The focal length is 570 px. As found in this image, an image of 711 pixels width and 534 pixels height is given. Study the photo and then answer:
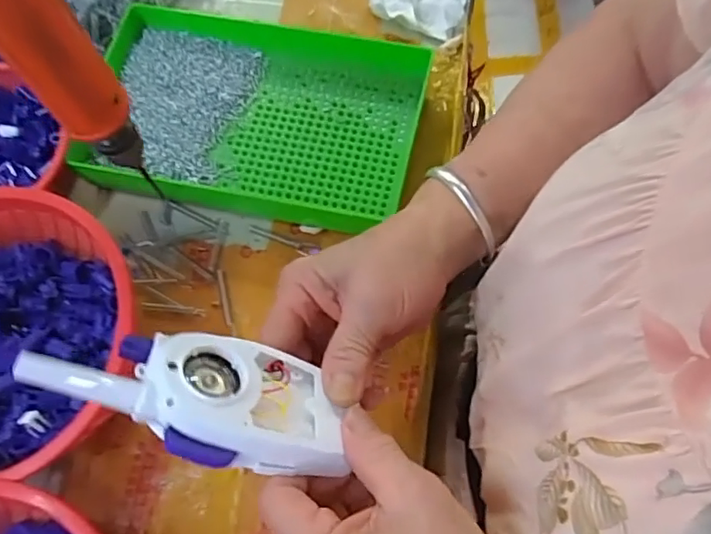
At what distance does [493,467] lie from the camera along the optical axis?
0.293 meters

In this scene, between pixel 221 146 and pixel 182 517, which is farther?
pixel 221 146

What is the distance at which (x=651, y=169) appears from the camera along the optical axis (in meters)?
0.227

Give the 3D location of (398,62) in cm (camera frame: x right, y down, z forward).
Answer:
(3.3, -15.3, 44.9)

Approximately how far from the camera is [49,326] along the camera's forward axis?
1.261ft

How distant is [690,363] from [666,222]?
0.172 ft

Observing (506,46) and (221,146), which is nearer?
(221,146)

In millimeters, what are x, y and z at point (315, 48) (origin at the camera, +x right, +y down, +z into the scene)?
(-31, -166, 456)

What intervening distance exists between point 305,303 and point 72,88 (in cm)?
14.6

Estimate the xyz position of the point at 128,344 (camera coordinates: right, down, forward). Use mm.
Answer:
(-104, 36, 260)

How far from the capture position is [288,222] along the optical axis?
0.426 metres

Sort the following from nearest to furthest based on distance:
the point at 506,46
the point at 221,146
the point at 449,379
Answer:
the point at 449,379 < the point at 221,146 < the point at 506,46

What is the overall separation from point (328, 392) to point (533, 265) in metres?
0.117

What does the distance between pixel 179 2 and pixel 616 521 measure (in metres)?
0.518

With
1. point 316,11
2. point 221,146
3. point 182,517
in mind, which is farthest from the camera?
point 316,11

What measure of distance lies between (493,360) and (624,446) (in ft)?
0.372

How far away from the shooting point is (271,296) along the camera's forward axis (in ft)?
1.341

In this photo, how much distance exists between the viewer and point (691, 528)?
176 mm

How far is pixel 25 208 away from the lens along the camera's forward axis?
368 millimetres

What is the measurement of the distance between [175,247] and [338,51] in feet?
0.632

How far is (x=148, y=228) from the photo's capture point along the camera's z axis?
438 millimetres

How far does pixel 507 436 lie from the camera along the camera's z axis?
0.282m

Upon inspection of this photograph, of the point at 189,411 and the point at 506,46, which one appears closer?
the point at 189,411
